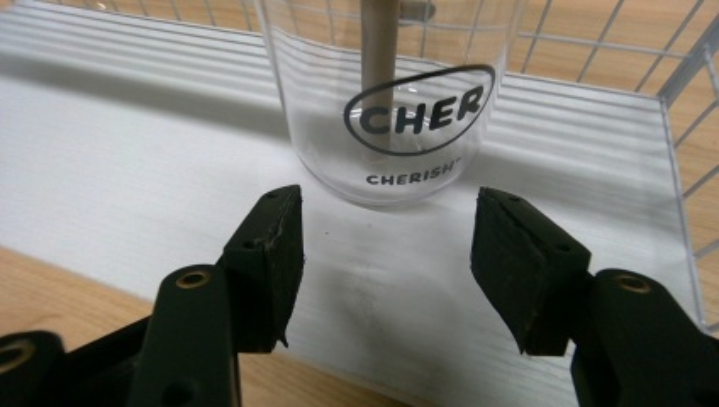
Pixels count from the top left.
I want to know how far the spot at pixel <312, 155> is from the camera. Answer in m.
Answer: 0.119 meters
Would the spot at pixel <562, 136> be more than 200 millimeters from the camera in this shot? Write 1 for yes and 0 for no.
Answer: 0
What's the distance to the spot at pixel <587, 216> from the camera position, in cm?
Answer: 13.2 centimeters
